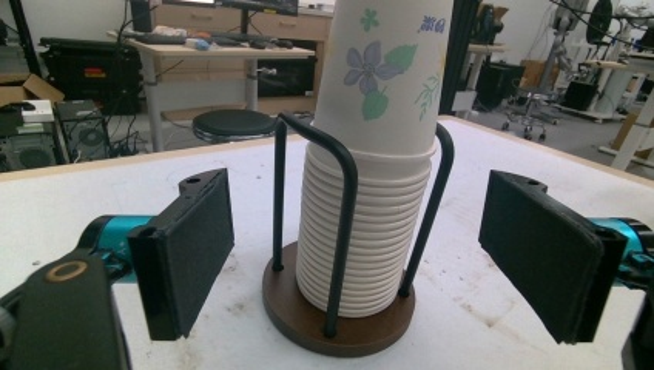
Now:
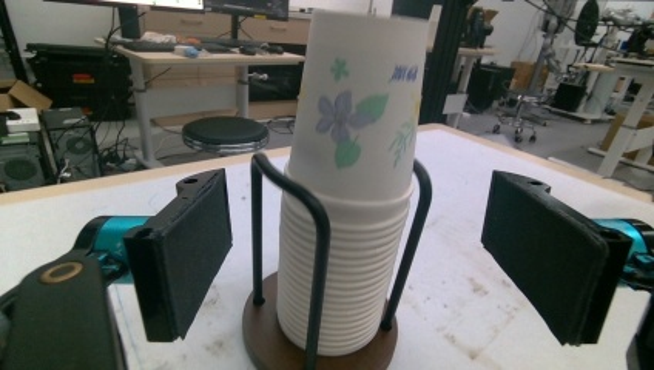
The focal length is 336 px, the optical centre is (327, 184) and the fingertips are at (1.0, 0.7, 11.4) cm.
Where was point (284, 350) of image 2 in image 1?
[304, 312]
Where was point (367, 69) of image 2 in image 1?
[397, 19]
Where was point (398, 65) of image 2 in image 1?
[427, 15]
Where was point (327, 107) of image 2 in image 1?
[356, 58]
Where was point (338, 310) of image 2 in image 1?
[360, 270]
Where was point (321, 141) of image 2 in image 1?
[349, 93]
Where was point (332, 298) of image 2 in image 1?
[355, 256]
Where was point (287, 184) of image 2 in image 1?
[315, 133]
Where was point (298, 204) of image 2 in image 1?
[325, 155]
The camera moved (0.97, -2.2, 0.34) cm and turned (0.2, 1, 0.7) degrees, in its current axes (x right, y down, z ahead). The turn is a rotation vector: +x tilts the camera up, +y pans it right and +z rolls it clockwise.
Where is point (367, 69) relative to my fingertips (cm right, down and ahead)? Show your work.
In image 1: (397, 19)
Lens distortion: small
With the camera's turn undone = (397, 19) rotated by (-0.2, -1, -0.7) degrees = (389, 20)
Disparity in y = 20 − 69 = -49 px
Pixels from centre = 20 − 184 = -164 px
Depth = (focal length × move down − pixels from centre × move ahead) ÷ disparity = (336 × (-2.2) − (-164) × 0.34) ÷ (-49) = (-739.2 − (-55.76)) ÷ (-49) = -683.44 ÷ (-49) = 13.9 cm
Right of the camera = (x − centre x) × depth ÷ focal length = (367 − 327) × 13.9 ÷ 336 = 1.7 cm
Down from the camera = (y − centre y) × depth ÷ focal length = (69 − 184) × 13.9 ÷ 336 = -4.8 cm
Offset = (right, down, depth) − fingertips = (1.7, -4.8, 13.9) − (1.0, 0.7, 11.4) = (0.7, -5.5, 2.5) cm
Between the fingers? no
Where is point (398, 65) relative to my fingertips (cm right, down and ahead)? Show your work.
In image 1: (427, 15)
Lens distortion: small
With the camera's turn undone = (427, 15) rotated by (-0.2, -1, -0.7) degrees = (418, 16)
Disparity in y = 16 − 65 = -49 px
Pixels from centre = 16 − 184 = -168 px
Depth = (focal length × move down − pixels from centre × move ahead) ÷ disparity = (336 × (-2.2) − (-168) × 0.34) ÷ (-49) = (-739.2 − (-57.12)) ÷ (-49) = -682.08 ÷ (-49) = 13.9 cm
Right of the camera = (x − centre x) × depth ÷ focal length = (398 − 327) × 13.9 ÷ 336 = 2.9 cm
Down from the camera = (y − centre y) × depth ÷ focal length = (65 − 184) × 13.9 ÷ 336 = -4.9 cm
Offset = (right, down, depth) − fingertips = (2.9, -4.9, 13.9) − (1.0, 0.7, 11.4) = (1.9, -5.6, 2.5) cm
Between the fingers? no
